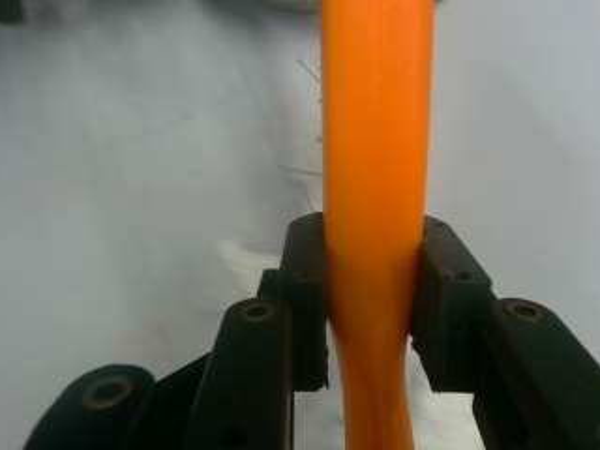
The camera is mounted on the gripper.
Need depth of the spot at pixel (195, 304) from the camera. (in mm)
around 225 millimeters
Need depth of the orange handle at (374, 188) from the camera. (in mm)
around 84 millimeters
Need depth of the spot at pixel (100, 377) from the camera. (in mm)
around 62 millimeters
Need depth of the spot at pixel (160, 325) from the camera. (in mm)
around 225 millimeters
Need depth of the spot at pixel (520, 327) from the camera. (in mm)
around 65 millimeters
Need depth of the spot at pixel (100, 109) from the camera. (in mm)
around 264 millimeters
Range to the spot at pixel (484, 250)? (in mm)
around 213 millimeters
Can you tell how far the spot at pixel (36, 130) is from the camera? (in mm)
around 265 millimeters
